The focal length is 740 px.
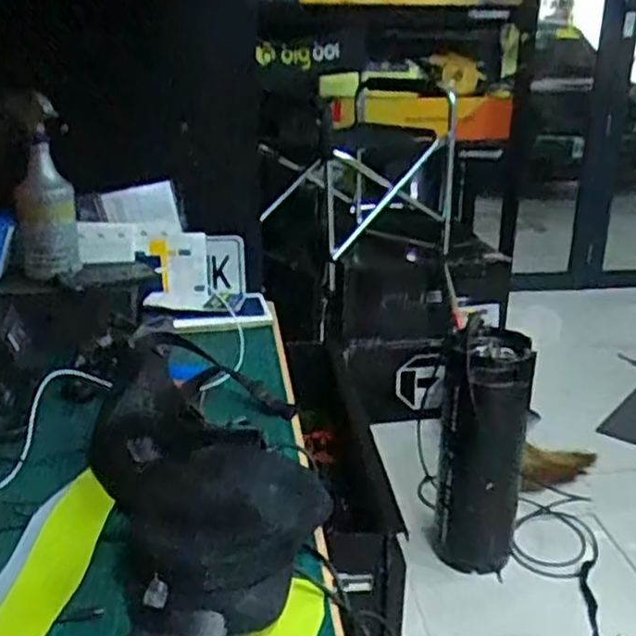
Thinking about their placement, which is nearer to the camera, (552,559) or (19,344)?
(19,344)

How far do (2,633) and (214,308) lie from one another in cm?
78.4

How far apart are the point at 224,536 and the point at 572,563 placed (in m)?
1.630

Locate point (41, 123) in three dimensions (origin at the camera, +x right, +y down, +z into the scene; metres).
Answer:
(-0.448, -0.314, 1.197)

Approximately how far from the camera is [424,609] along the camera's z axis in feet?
5.989

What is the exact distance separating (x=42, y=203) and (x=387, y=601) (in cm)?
82.8

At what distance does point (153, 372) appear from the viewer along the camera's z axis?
105.2cm

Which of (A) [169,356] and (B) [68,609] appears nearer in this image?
(B) [68,609]

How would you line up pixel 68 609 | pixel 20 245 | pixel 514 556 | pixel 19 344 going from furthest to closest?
pixel 514 556, pixel 20 245, pixel 19 344, pixel 68 609

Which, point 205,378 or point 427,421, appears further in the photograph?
point 427,421

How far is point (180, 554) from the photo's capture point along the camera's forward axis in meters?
0.620

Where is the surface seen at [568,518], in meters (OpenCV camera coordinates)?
(0.732, 0.586, 2.164)

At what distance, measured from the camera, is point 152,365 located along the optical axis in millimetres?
1068

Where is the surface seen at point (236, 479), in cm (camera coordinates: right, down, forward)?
(-7.5, 14.9, 68.4)

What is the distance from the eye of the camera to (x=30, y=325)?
102.1 cm

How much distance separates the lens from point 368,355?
263.7 cm

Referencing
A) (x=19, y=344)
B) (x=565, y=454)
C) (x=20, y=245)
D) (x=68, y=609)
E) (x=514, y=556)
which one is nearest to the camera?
(x=68, y=609)

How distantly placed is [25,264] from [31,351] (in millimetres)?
275

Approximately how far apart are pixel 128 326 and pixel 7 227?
29.4 cm

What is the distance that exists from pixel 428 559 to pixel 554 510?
0.471m

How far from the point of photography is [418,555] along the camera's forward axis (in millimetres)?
1963

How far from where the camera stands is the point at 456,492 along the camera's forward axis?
1895 millimetres

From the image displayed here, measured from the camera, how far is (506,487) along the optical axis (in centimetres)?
193.2
